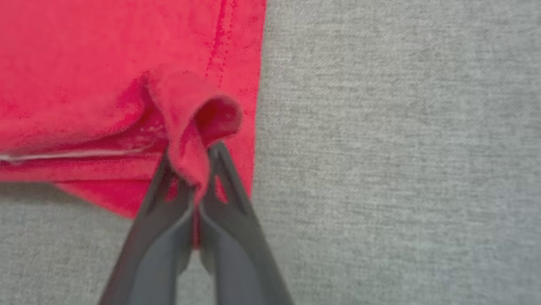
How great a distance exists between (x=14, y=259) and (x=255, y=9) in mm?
120

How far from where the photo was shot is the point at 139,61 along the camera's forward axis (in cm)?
14.5

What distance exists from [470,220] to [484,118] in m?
0.032

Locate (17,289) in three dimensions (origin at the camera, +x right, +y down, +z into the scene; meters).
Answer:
(-0.082, 0.046, 0.130)

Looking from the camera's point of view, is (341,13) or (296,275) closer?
(296,275)

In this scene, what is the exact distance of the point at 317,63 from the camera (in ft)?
0.489

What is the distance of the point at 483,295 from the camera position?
13.4 cm

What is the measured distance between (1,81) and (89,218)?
6.5 cm

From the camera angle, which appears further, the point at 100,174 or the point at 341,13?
the point at 341,13

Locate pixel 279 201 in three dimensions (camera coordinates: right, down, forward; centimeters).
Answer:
(0.3, 1.5, 13.7)

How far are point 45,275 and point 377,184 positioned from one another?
0.109 meters

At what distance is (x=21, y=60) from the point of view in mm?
146

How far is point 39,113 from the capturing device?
5.41 inches

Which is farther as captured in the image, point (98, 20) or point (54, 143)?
point (98, 20)

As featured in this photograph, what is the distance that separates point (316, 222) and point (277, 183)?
0.016 meters

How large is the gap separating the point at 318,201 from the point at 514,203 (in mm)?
55

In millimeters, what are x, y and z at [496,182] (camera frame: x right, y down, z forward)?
(65, 8, 141)

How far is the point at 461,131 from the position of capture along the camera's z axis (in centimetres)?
14.4

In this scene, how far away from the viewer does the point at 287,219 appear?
136 millimetres

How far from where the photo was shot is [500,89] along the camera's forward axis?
0.486 feet

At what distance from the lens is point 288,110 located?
0.474 feet
